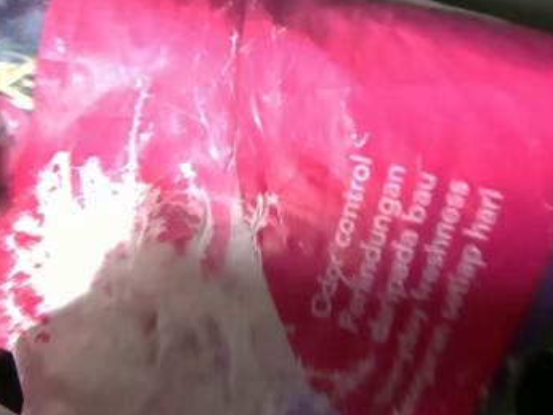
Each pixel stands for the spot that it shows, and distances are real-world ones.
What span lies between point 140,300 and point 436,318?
4.4 cm

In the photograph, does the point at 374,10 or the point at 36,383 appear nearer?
the point at 374,10

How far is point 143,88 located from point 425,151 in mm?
39

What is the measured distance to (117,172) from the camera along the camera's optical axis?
77mm

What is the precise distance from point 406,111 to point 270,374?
42 millimetres

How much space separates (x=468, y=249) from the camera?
6.9 centimetres

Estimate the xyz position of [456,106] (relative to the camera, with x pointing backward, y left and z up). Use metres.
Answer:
(-0.065, -0.022, 0.013)

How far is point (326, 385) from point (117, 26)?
0.060 meters

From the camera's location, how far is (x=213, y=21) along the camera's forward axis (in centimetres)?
7.0

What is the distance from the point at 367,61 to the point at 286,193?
0.020 meters

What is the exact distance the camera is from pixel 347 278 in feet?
0.236

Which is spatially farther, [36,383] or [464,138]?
[36,383]

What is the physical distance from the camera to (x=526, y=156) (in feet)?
0.213

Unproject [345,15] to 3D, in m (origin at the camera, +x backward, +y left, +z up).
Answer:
(-0.069, -0.009, 0.026)

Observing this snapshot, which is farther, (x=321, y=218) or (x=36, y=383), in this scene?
(x=36, y=383)

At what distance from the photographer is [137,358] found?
0.082 meters

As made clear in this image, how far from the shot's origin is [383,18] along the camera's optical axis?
0.069m

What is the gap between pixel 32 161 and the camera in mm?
80

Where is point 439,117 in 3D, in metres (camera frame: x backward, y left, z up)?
(-0.066, -0.021, 0.011)

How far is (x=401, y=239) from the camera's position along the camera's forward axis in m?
0.069

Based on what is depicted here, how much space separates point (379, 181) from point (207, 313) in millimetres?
32
